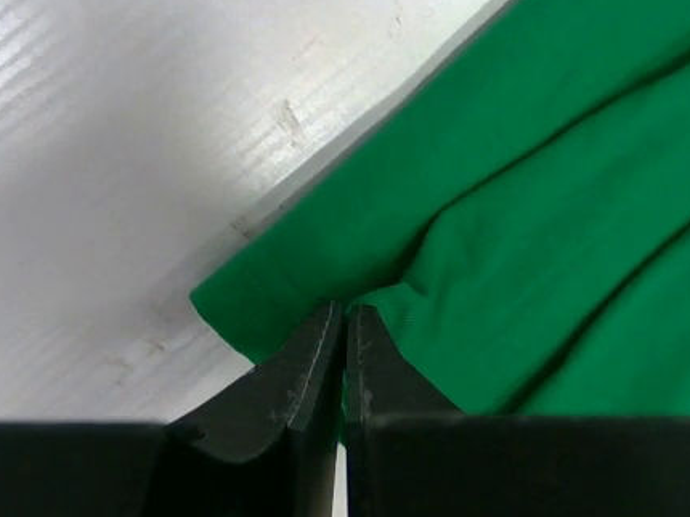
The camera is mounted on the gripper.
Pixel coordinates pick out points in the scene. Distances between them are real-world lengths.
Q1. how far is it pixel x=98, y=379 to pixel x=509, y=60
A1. Roughly 0.133 m.

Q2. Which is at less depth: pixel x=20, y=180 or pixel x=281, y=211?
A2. Closer: pixel x=20, y=180

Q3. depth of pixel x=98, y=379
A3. Roughly 0.161 m.

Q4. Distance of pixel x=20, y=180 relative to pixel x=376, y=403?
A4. About 0.098 m, straight-line.

